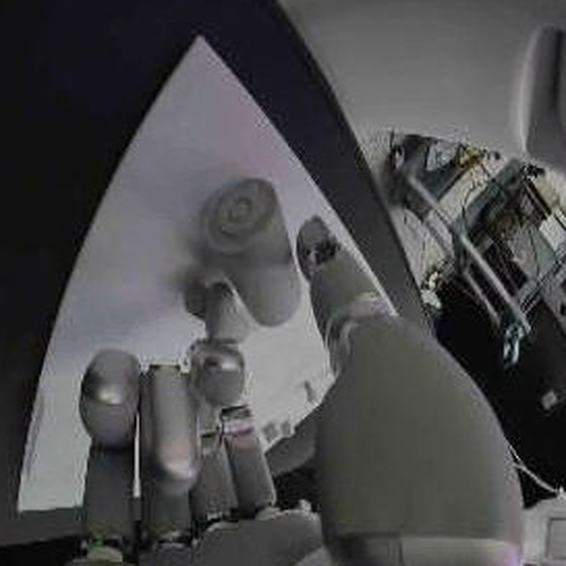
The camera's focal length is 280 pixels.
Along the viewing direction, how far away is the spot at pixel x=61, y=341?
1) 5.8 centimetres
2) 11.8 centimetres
2)
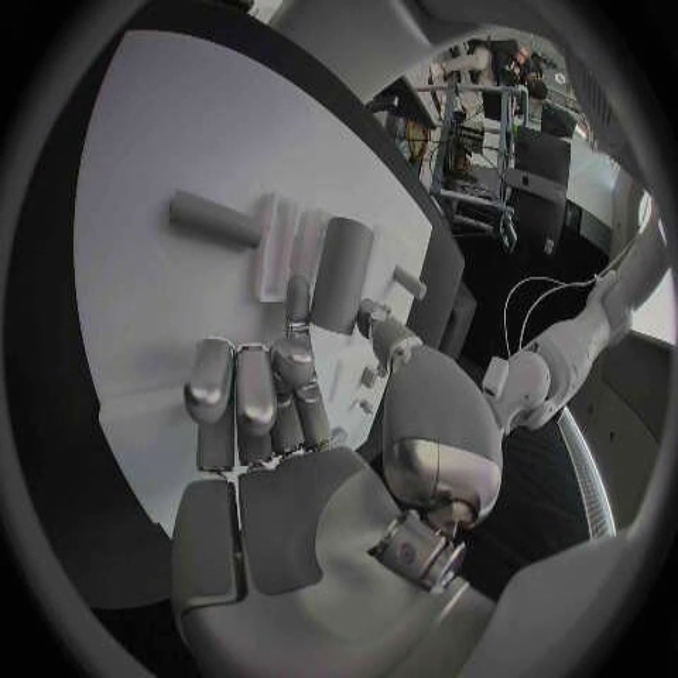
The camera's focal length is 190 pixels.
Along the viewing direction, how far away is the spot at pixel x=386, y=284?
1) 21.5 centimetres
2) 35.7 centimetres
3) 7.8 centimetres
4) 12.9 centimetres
1)
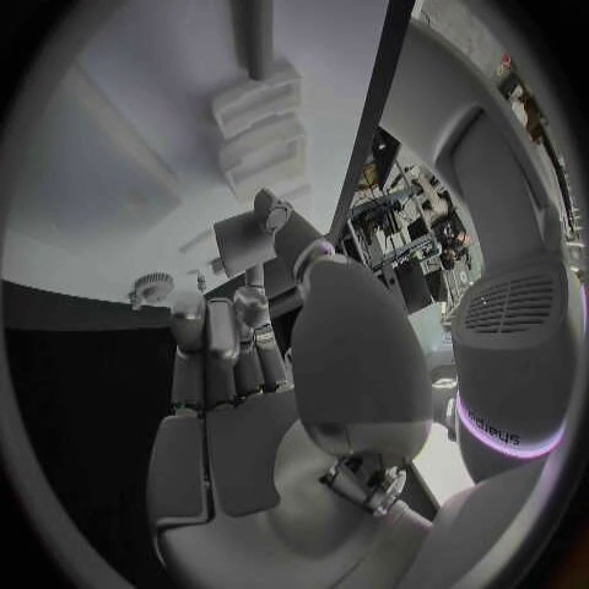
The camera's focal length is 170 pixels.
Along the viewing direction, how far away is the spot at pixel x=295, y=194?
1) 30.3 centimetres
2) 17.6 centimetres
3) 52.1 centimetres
2)
